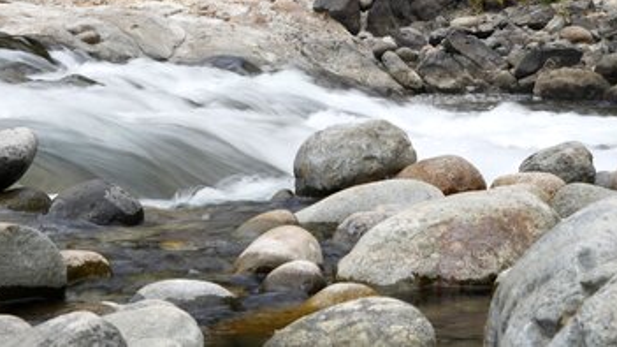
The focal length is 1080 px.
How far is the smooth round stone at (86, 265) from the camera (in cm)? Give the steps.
Edges: (65, 265), (111, 265)
Physical size ≈ 23.5 cm
Apparent size = 111 − 65 = 46 px
Distance = focal length × physical size / apparent size = 1080 × 23.5 / 46 = 551.7 cm
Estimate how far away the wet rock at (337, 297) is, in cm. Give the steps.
Edges: (306, 303), (370, 287)
Physical size ≈ 30.5 cm
Apparent size = √((370 − 306)² + (303 − 287)²) = 66 px
Distance = focal length × physical size / apparent size = 1080 × 30.5 / 66 = 499.1 cm
